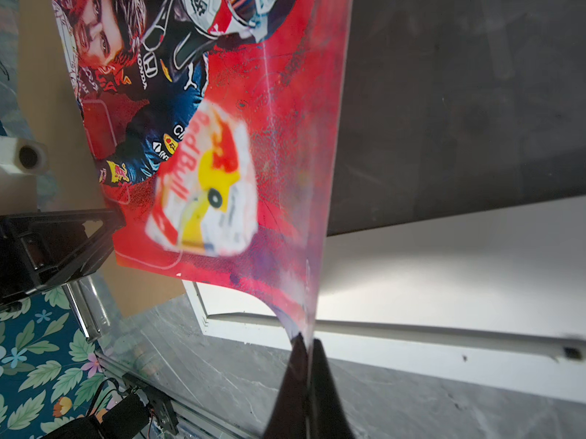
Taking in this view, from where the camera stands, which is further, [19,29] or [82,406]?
[82,406]

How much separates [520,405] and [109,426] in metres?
0.587

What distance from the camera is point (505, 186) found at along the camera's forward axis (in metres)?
0.099

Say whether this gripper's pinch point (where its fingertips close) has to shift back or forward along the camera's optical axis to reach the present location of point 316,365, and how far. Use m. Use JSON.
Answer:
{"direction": "back", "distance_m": 0.017}

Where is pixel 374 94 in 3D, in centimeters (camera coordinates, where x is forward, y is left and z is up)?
(11.8, -4.0, 5.8)

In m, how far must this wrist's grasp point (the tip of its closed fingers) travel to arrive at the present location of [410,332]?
0.061

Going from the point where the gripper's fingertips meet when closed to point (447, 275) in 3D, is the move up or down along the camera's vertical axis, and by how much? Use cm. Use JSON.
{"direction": "up", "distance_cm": 2.4}

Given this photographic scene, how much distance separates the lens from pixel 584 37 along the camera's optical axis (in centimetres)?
7.5

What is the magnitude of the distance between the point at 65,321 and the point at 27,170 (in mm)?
618

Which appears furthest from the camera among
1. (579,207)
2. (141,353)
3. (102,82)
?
(141,353)

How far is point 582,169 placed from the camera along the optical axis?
0.084 m

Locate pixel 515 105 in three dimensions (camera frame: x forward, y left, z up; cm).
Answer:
(8.9, -8.6, 4.2)

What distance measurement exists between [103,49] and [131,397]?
0.538 metres

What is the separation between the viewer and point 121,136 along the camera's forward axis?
0.214 metres

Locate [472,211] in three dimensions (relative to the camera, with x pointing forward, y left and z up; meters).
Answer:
(0.108, -0.082, 0.004)

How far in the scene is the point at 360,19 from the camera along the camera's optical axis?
112 mm

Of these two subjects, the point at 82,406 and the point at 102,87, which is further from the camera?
the point at 82,406

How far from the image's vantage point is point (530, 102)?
0.285 ft

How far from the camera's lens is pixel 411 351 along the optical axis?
11.9cm

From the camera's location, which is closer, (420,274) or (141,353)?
(420,274)

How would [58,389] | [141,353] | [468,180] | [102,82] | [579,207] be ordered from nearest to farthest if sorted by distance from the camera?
[579,207]
[468,180]
[102,82]
[141,353]
[58,389]

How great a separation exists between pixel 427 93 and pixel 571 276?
0.085 metres

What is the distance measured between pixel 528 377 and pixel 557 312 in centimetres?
2.7

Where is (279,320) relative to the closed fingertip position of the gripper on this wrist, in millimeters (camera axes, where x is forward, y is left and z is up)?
(79, 13, -18)

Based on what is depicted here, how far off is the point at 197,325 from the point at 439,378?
25.8cm

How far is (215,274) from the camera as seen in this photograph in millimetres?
198

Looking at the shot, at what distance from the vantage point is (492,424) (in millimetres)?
132
